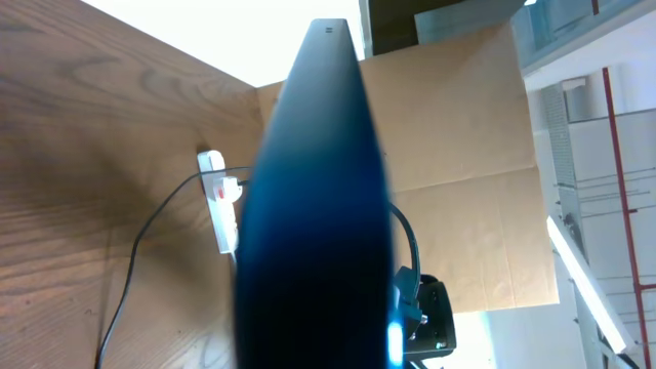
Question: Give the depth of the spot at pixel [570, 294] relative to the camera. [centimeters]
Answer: 322.9 cm.

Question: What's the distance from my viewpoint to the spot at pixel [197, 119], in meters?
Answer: 0.674 m.

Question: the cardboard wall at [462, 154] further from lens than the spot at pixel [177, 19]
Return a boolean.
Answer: True

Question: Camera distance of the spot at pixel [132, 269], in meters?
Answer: 0.439 m.

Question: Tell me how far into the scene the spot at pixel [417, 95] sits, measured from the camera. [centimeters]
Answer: 94.8 cm.

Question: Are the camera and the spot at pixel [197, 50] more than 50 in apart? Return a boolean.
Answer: False

